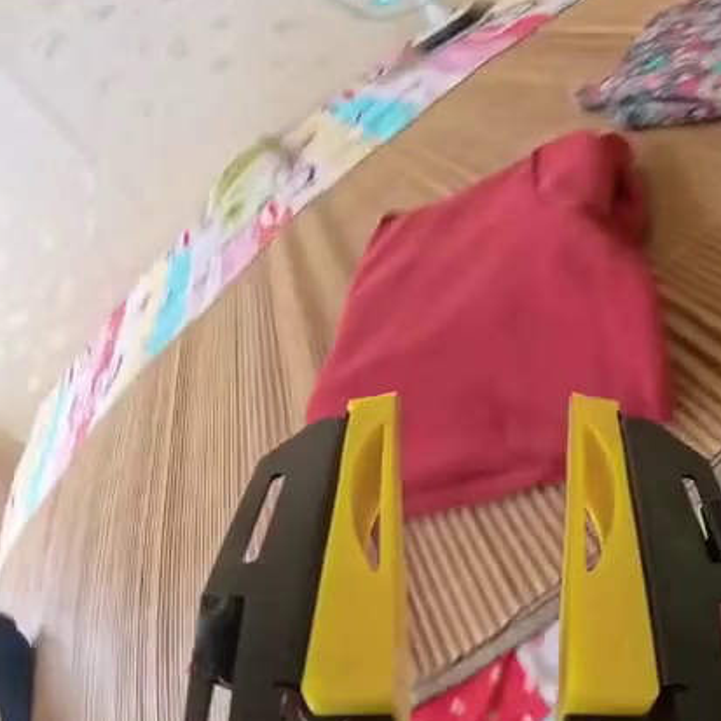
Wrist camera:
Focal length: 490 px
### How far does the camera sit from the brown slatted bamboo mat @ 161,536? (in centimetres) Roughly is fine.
about 64 cm

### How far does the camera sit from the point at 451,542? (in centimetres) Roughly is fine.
about 32 cm

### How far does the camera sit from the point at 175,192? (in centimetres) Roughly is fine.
about 185 cm

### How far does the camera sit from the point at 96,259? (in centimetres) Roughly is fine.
about 192 cm

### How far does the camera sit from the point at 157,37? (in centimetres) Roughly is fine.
about 153 cm

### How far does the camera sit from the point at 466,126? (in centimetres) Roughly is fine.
about 77 cm

